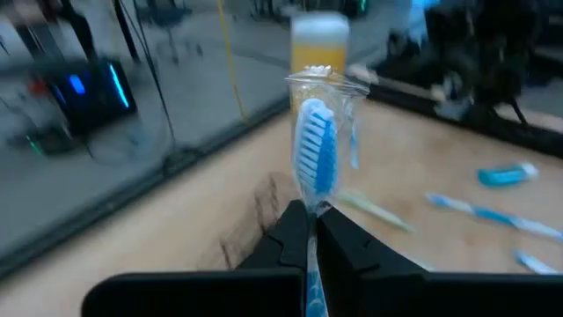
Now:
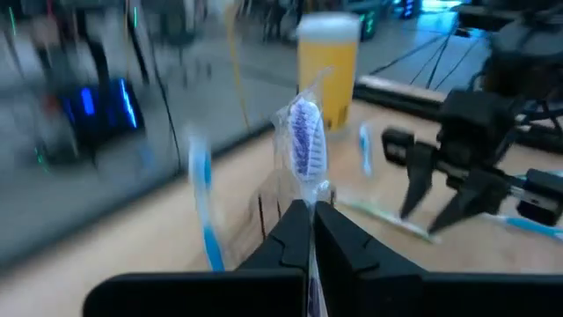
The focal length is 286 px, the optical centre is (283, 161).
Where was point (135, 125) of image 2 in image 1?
[127, 108]
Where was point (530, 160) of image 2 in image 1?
[500, 153]
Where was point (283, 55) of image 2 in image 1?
[276, 34]
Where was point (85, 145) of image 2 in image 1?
[78, 132]
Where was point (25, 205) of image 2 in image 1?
[23, 191]
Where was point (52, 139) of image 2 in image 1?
[43, 124]
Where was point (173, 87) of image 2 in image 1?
[164, 67]
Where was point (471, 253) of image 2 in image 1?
[441, 240]
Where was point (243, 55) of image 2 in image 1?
[234, 33]
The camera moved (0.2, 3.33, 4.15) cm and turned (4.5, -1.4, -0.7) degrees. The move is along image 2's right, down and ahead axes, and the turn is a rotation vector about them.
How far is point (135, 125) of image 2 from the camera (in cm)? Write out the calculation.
Same point in image 1: (127, 108)
Lens distortion: small
Corrected for the turn = (127, 108) rotated by (-4.5, 1.4, 0.7) degrees = (138, 130)
Shift in y = 130 − 125 = 5 px, too small to triangulate
Depth by eye ≈ 238.1 cm
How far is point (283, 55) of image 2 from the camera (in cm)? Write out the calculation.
Same point in image 1: (276, 34)
Lens distortion: small
Corrected for the turn = (276, 34) rotated by (-4.5, 1.4, 0.7) degrees = (284, 60)
Shift in y = 60 − 55 = 5 px, too small to triangulate
Depth by eye ≈ 425.2 cm
